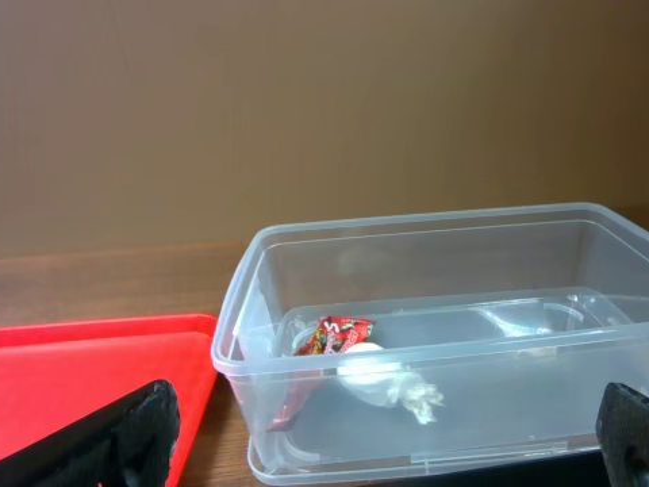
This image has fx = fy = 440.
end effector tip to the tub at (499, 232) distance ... 322 mm
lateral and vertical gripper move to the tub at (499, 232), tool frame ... right: 99 mm, down: 86 mm
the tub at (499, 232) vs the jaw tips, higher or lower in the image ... higher
